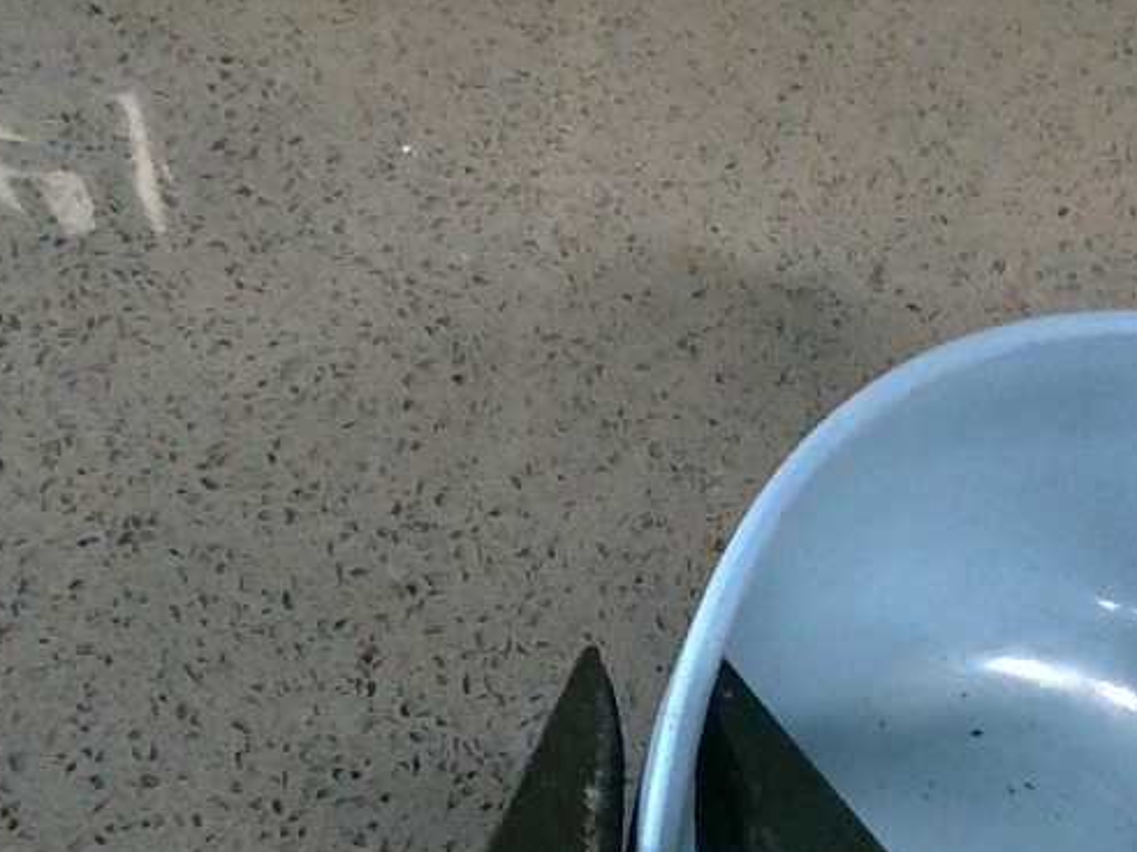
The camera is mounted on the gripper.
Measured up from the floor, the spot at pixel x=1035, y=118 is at 0.0cm.
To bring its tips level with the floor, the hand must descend 5.0cm.
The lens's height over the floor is 15.0cm.
